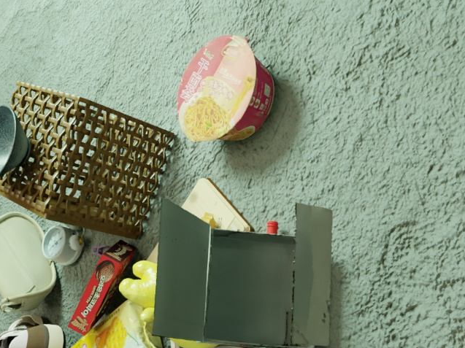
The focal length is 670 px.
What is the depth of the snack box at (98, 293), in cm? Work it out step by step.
Endpoints: (125, 242), (75, 331)
Physical size ≈ 19.0 cm
Size in the image = √((125 − 75)² + (331 − 242)²) = 102 px
Distance from the camera = focal length × physical size ÷ size in the image = 670 × 19.0 ÷ 102 = 124.8 cm
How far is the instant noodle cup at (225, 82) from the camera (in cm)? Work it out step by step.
Endpoints: (225, 35), (225, 140)
Physical size ≈ 17.5 cm
Size in the image = 140 − 35 = 105 px
Distance from the camera = focal length × physical size ÷ size in the image = 670 × 17.5 ÷ 105 = 111.7 cm
